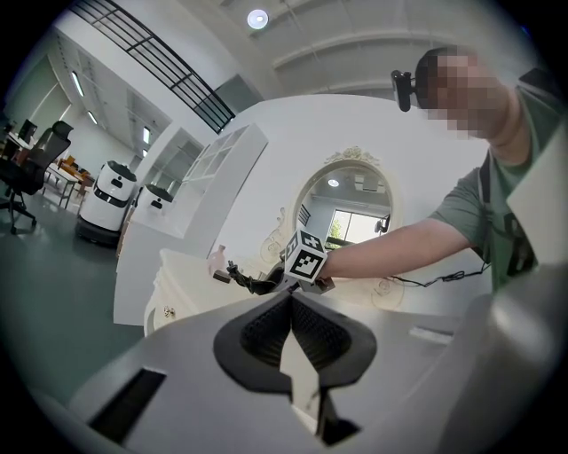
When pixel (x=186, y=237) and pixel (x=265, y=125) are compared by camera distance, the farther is pixel (x=265, y=125).
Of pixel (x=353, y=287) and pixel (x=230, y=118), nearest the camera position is pixel (x=353, y=287).
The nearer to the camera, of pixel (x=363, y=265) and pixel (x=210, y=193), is pixel (x=363, y=265).
